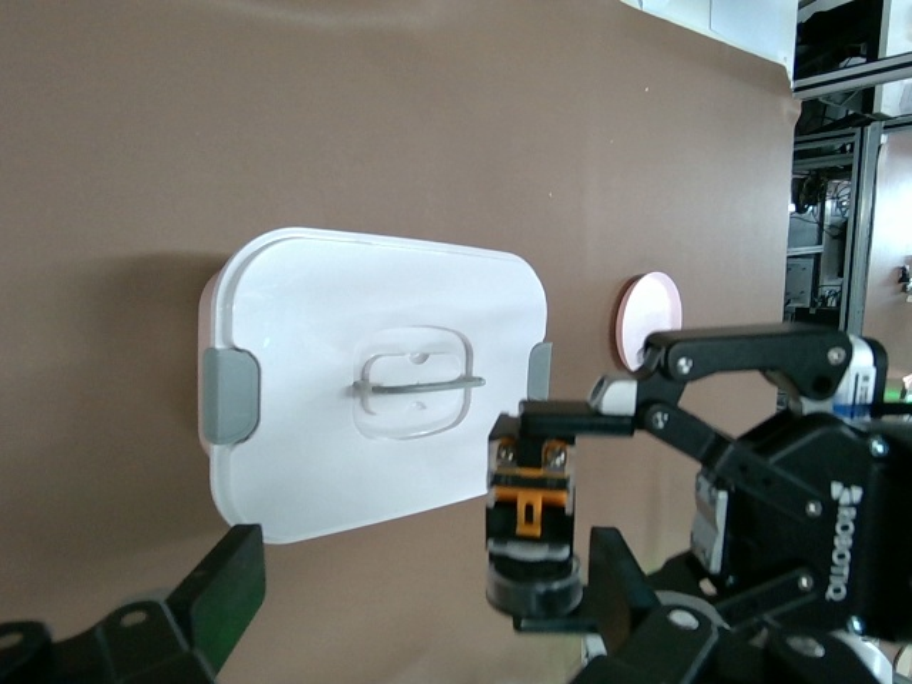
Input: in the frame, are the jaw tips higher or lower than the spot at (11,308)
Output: The jaw tips are lower in the frame.
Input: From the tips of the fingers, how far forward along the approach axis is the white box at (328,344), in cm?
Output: Estimated 25.7 cm.
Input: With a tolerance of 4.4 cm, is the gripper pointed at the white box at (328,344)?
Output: No
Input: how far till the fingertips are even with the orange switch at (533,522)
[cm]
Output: 1.2 cm more.
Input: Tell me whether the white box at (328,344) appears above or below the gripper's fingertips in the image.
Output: The white box at (328,344) appears above the gripper's fingertips in the image.
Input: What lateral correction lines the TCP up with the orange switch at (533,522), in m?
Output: 0.034 m to the right.
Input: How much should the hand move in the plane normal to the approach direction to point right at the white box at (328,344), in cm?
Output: Go 9.0 cm to the left and 4.3 cm up.
